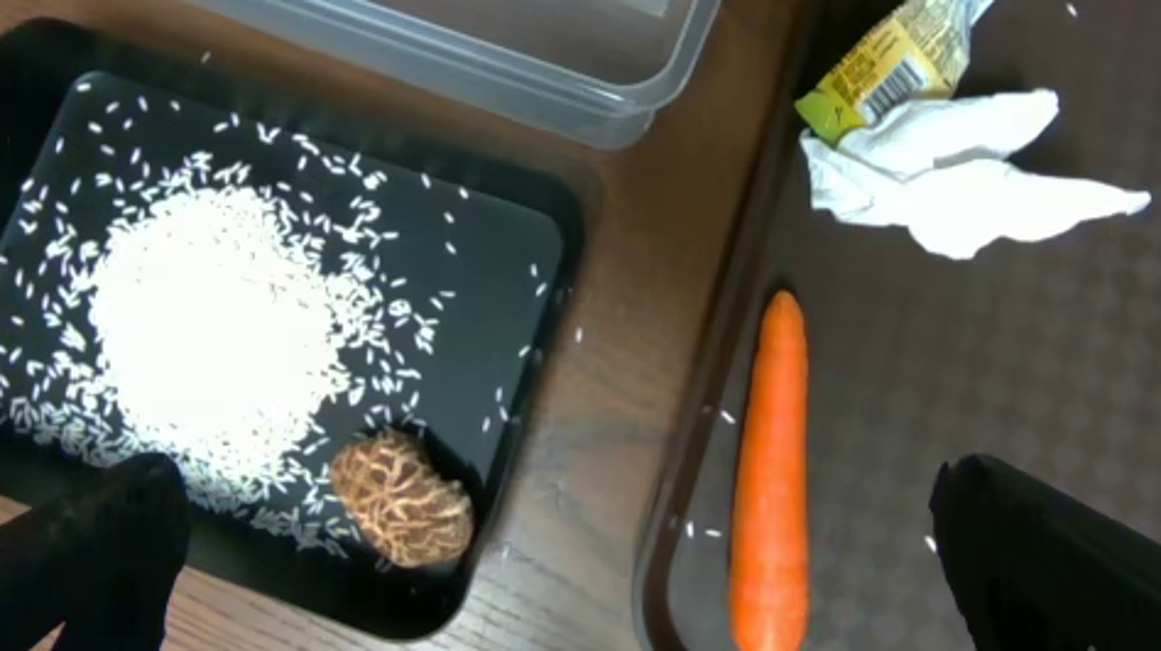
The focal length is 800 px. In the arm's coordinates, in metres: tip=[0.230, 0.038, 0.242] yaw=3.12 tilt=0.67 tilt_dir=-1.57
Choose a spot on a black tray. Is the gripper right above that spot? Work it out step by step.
Black tray: at (395, 605)
Where the gripper would land: (571, 418)
Gap right in the picture ≈ -0.070 m
Gap up in the picture ≈ -0.075 m
Picture right, in the arm's axes = (cos(yaw), sin(yaw)) = (cos(3.12), sin(3.12)) = (-1.000, 0.022)
Picture up, in the arm's axes = (-sin(yaw), cos(yaw)) = (-0.022, -1.000)
Move = gap right × picture right + gap up × picture up = -0.070 × (-1.000, 0.022) + (-0.075) × (-0.022, -1.000) = (0.072, 0.073) m
New position = tip + move = (0.230, 0.038) + (0.072, 0.073) = (0.302, 0.111) m
Distance to move = √(0.072² + 0.073²) = 0.103 m
Lined up (within 0.02 m)? 0.103 ≥ 0.02, so no
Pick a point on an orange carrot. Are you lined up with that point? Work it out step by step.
Orange carrot: at (770, 573)
Where the gripper would land: (571, 418)
Gap right in the picture ≈ 0.077 m
Gap up in the picture ≈ -0.055 m
Picture right, in the arm's axes = (cos(yaw), sin(yaw)) = (cos(3.12), sin(3.12)) = (-1.000, 0.022)
Picture up, in the arm's axes = (-sin(yaw), cos(yaw)) = (-0.022, -1.000)
Move = gap right × picture right + gap up × picture up = 0.077 × (-1.000, 0.022) + (-0.055) × (-0.022, -1.000) = (-0.076, 0.057) m
New position = tip + move = (0.230, 0.038) + (-0.076, 0.057) = (0.154, 0.095) m
Distance to move = √((-0.076)² + 0.057²) = 0.095 m
Lined up (within 0.02 m)? 0.095 ≥ 0.02, so no
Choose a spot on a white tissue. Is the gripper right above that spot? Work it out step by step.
White tissue: at (917, 174)
Where the gripper would land: (571, 418)
Gap right in the picture ≈ 0.142 m
Gap up in the picture ≈ 0.100 m
Picture right, in the arm's axes = (cos(yaw), sin(yaw)) = (cos(3.12), sin(3.12)) = (-1.000, 0.022)
Picture up, in the arm's axes = (-sin(yaw), cos(yaw)) = (-0.022, -1.000)
Move = gap right × picture right + gap up × picture up = 0.142 × (-1.000, 0.022) + 0.100 × (-0.022, -1.000) = (-0.144, -0.097) m
New position = tip + move = (0.230, 0.038) + (-0.144, -0.097) = (0.086, -0.059) m
Distance to move = √((-0.144)² + (-0.097)²) = 0.174 m
Lined up (within 0.02 m)? 0.174 ≥ 0.02, so no
